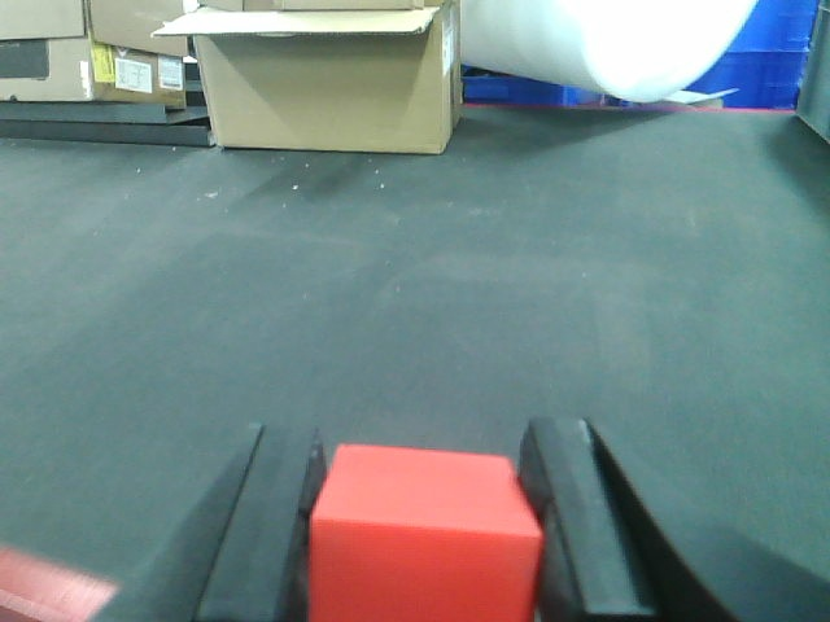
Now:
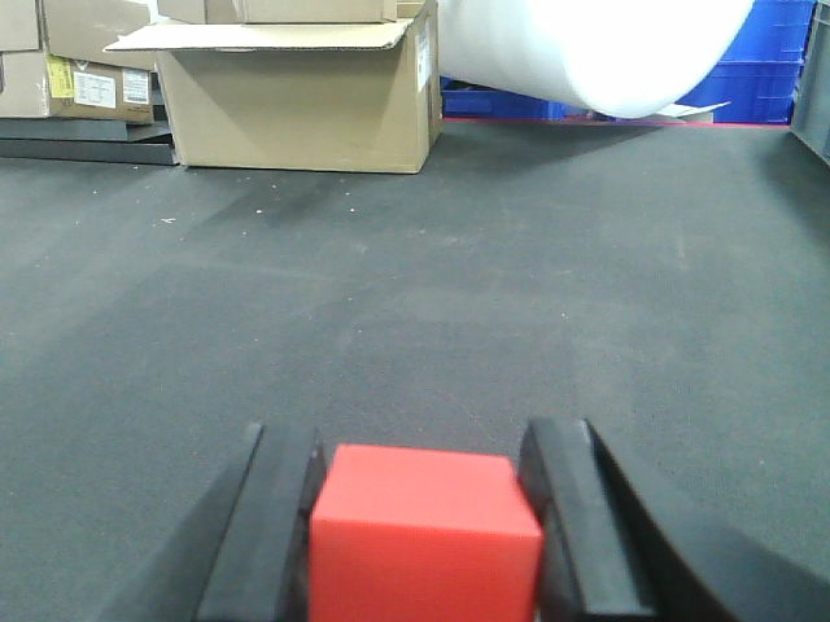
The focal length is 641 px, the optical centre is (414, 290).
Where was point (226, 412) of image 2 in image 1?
[284, 354]
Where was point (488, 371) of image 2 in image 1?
[517, 321]
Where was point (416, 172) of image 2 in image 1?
[440, 153]
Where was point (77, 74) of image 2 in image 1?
[117, 60]
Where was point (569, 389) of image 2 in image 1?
[592, 335]
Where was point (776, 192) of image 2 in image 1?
[781, 169]
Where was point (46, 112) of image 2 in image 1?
[89, 95]
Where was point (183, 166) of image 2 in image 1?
[219, 147]
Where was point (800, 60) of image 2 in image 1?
[806, 49]
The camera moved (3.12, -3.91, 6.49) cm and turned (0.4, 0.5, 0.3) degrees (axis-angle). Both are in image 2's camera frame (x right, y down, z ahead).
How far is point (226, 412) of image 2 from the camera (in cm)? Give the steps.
Same point in image 1: (284, 354)
Lens distortion: small
Without the rotation = (284, 354) rotated by (-0.4, -0.5, -0.3) degrees = (278, 359)
Shift in y = 359 - 412 = -53 px
Pixels from centre = 359 - 290 = 69 px
Depth = (focal length · move down - pixels from centre · move ahead) / shift = (641 · (-3.91) - 69 · 6.49) / (-53) = (-2506.31 - 447.81) / (-53) = -2954.12 / (-53) = 55.7 cm
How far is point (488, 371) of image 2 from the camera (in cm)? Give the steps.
Same point in image 1: (517, 321)
Lens distortion: small
Without the rotation = (517, 321) rotated by (-0.4, -0.5, -0.3) degrees = (511, 325)
Shift in y = 325 - 371 = -46 px
Pixels from centre = 325 - 290 = 35 px
Depth = (focal length · move down - pixels from centre · move ahead) / shift = (641 · (-3.91) - 35 · 6.49) / (-46) = (-2506.31 - 227.15) / (-46) = -2733.46 / (-46) = 59.4 cm
